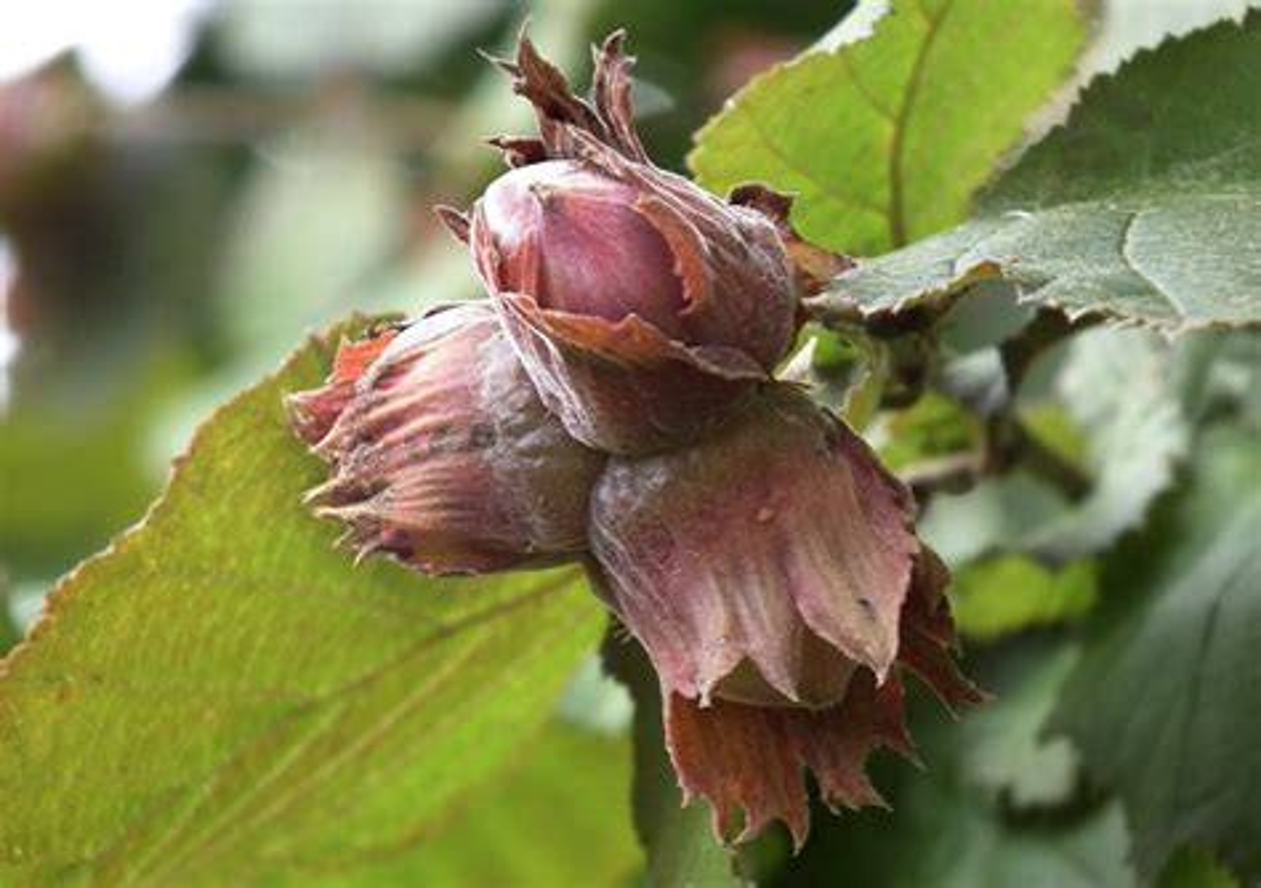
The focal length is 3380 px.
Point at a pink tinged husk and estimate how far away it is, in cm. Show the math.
Position in the image: (623, 269)
Opposite edges: (506, 62), (714, 424)
Size in the image = √((714 − 506)² + (424 − 62)²) = 418 px
Real size ≈ 3.0 cm
Depth = focal length × real size ÷ size in the image = 3380 × 3.0 ÷ 418 = 24.3 cm
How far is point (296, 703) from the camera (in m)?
0.297
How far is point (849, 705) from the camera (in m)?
0.252
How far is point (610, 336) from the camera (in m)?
0.240
